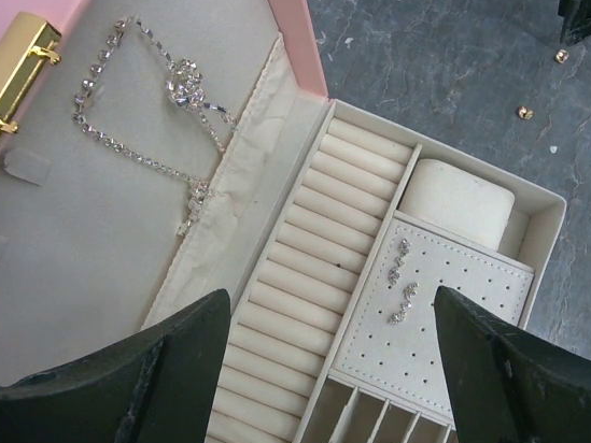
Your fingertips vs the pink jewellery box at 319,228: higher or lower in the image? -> lower
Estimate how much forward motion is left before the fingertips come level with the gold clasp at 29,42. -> around 11 mm
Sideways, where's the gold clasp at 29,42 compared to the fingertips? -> left: 65 mm
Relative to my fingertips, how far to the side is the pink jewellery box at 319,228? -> left: 9 mm
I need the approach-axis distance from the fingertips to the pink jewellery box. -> around 101 mm
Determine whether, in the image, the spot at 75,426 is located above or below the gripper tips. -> below
